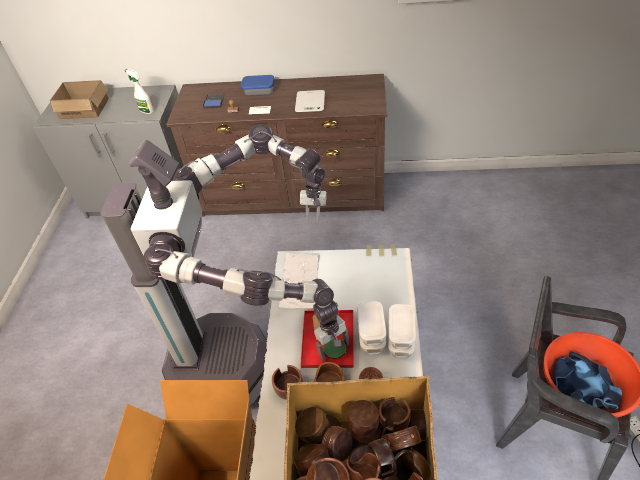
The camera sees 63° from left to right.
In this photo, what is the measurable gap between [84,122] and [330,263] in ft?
6.221

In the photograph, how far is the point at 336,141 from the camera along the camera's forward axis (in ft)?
10.336

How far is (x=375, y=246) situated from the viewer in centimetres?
337.2

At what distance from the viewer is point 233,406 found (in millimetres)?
2036

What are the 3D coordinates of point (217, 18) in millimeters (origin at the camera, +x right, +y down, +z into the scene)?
(-603, -1303, 3075)

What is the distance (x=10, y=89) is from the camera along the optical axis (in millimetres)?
3315

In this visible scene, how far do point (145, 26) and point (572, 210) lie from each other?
2935mm

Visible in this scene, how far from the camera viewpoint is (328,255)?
92.59 inches

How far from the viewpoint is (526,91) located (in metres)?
3.343

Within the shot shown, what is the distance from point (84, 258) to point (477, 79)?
2.821 meters

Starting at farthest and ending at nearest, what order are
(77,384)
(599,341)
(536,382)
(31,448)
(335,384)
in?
(77,384) → (31,448) → (599,341) → (536,382) → (335,384)

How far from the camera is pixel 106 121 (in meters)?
3.166

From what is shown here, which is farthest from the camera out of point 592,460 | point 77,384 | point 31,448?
point 77,384

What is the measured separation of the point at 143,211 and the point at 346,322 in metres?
0.885

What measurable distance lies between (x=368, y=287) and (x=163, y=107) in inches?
72.89

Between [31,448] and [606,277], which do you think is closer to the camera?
[31,448]

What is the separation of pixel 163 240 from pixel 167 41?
6.160 feet

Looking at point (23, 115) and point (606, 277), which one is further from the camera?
point (23, 115)

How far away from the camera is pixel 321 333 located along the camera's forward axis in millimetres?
1887

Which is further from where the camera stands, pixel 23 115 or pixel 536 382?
pixel 23 115

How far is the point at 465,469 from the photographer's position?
2.394 m

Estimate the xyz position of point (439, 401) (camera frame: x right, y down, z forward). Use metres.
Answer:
(0.600, 0.811, 2.625)

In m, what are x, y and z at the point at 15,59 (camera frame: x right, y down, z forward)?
(-1.934, -1.146, 3.320)
